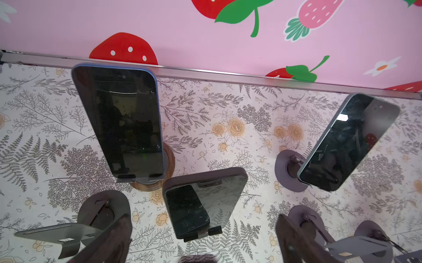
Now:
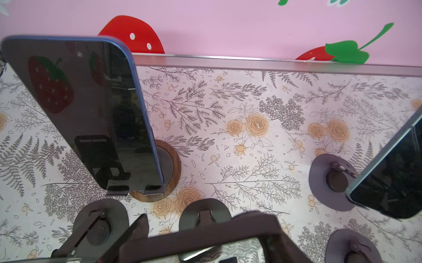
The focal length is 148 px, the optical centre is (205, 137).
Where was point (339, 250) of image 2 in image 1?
[296, 221]
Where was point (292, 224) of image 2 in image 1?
[262, 203]
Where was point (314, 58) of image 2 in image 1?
[278, 76]
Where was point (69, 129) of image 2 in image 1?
[101, 127]
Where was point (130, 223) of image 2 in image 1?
[131, 210]
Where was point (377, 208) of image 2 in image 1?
[315, 184]
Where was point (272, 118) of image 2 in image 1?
[248, 122]
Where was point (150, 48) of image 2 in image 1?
[145, 60]
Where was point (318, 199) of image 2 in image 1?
[281, 184]
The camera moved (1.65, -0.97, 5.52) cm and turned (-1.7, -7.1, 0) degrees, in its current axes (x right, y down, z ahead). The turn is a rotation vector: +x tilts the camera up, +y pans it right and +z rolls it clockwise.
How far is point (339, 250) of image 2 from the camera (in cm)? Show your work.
Same point in image 1: (296, 221)
Lens distortion: small, but non-square pixels can throw off triangulation
Depth ≈ 22.0 cm
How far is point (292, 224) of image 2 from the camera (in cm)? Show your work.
Same point in image 1: (262, 203)
Lens distortion: small, but non-square pixels can throw off triangulation
Depth ≈ 22.9 cm
